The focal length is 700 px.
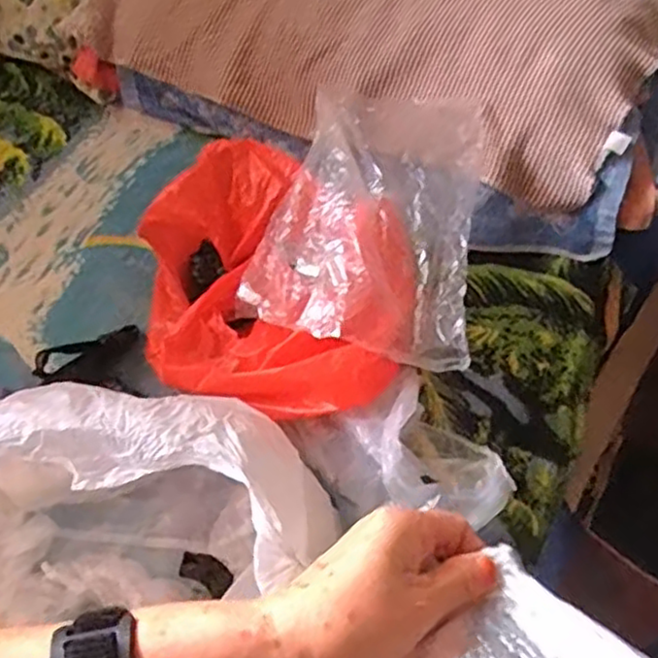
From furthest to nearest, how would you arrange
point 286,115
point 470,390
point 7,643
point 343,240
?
point 286,115
point 470,390
point 343,240
point 7,643

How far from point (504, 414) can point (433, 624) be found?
0.35m

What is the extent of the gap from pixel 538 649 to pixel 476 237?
50.1 centimetres

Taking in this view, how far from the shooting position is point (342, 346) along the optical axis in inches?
23.49

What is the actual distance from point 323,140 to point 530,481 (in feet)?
1.24

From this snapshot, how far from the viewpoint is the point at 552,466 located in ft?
2.11

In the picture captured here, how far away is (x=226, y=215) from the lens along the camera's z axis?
70.6cm

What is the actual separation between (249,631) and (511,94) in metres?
0.60

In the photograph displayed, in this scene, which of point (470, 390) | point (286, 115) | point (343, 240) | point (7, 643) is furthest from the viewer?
point (286, 115)

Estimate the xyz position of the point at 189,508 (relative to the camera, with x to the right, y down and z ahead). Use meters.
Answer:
(-0.123, 0.158, 0.619)

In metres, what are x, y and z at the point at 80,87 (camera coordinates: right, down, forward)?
(-0.308, -0.298, 0.866)

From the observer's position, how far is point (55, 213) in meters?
0.80

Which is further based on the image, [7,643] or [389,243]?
[389,243]

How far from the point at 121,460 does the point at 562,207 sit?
1.652ft

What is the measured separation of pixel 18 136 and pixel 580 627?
82.8 cm

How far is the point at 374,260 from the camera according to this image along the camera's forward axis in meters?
0.61

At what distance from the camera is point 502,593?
0.36 meters

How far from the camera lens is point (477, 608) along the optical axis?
1.146 ft

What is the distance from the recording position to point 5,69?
2.856 ft

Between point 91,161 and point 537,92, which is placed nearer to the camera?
point 537,92

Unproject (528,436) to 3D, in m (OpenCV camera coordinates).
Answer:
(0.185, 0.099, 0.649)

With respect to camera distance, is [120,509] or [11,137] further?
[11,137]

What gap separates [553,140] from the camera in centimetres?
69.7
